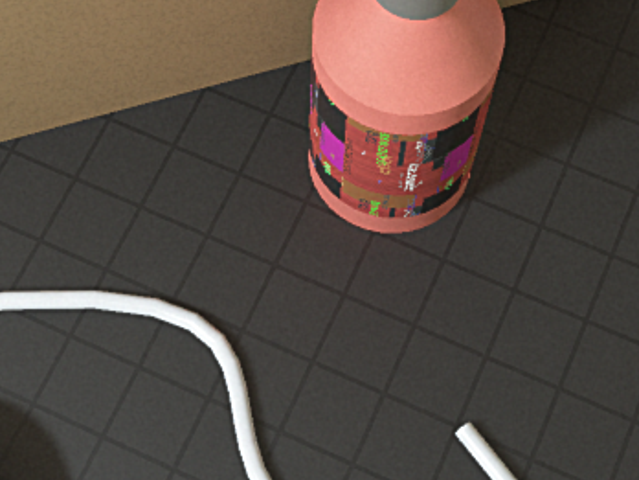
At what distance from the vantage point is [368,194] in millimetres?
547

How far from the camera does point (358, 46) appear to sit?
476 millimetres

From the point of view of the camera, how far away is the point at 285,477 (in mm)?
541

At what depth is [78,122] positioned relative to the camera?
59.2 centimetres

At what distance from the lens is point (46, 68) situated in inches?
21.57

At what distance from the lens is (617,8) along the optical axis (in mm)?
617

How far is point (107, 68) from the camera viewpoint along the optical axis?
56.2 cm

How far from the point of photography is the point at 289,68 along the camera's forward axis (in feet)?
1.98
